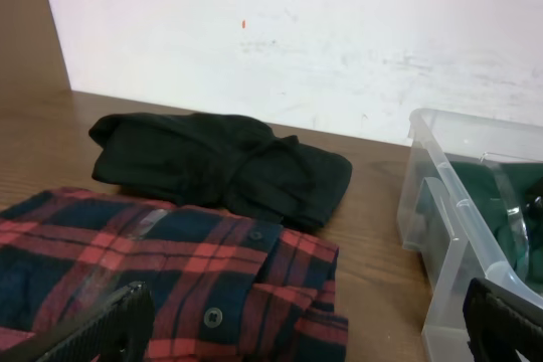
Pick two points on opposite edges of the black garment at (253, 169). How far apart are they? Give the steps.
True span ~ 32.1 cm
Opposite edges: (90, 135), (346, 189)
Span in the image = sqrt((346 - 90)**2 + (189 - 135)**2) = 262 px
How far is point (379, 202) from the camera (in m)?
0.440
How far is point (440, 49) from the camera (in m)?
0.513
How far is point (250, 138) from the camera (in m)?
0.414
